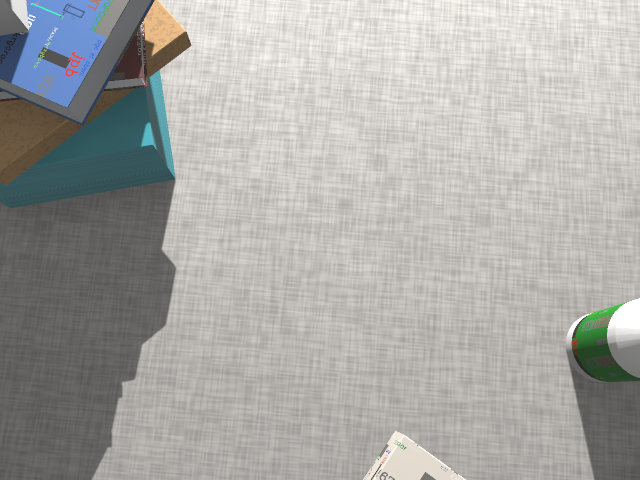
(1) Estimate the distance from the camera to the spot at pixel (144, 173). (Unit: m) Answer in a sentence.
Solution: The depth of the spot at pixel (144, 173) is 0.615 m.
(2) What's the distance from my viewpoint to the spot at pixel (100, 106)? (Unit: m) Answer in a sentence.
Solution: In this image, the depth of the spot at pixel (100, 106) is roughly 0.554 m.
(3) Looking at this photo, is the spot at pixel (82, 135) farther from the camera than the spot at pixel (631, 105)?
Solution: nope
